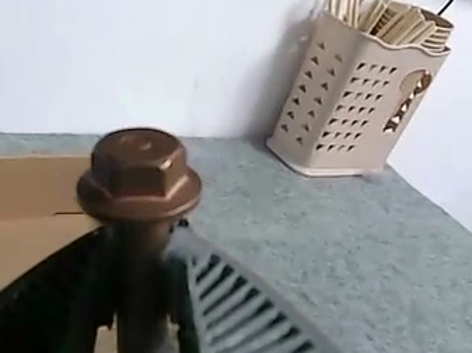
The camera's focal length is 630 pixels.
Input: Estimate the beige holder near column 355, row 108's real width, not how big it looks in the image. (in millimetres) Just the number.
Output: 132
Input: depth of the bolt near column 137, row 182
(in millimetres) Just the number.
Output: 109
